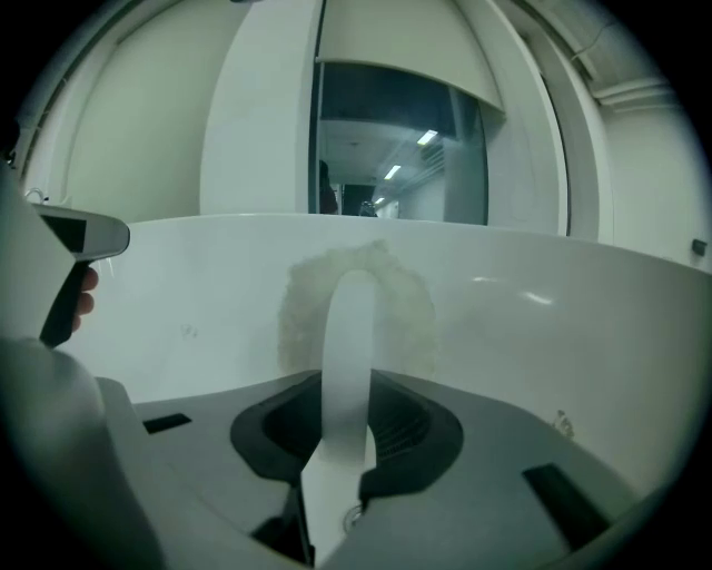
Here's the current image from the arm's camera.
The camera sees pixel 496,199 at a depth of 595 mm.
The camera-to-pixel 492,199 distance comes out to 617 mm.
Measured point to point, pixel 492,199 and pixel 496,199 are 25 mm apart.
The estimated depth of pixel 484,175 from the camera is 622 mm.
